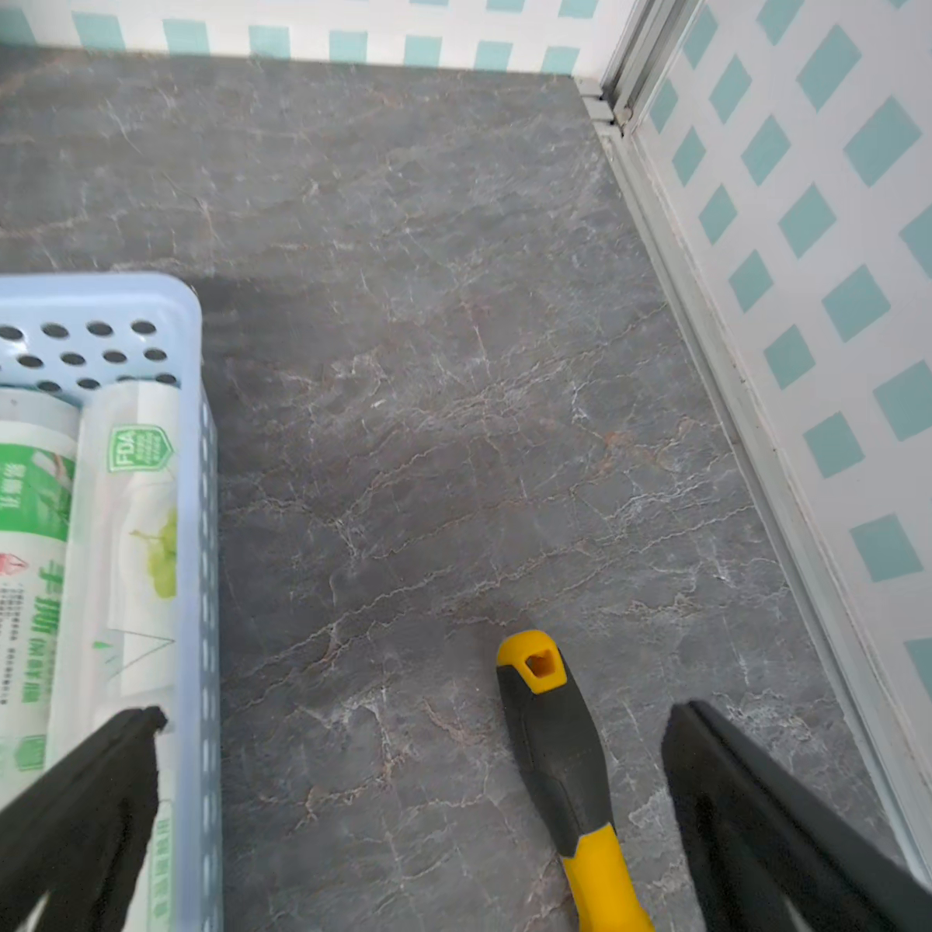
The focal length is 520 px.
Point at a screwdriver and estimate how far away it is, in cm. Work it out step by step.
Location: (551, 726)
Edge pixels: (532, 800), (607, 775)
Span in the image = √((607 - 532)² + (800 - 775)²) = 79 px
Physical span ≈ 2.9 cm
Depth = focal length · physical span / span in the image = 520 · 2.9 / 79 = 19.1 cm
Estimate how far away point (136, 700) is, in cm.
16.4
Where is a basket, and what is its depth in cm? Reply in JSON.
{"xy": [64, 335], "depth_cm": 19.8}
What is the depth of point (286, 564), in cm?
23.4
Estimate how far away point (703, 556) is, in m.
0.270
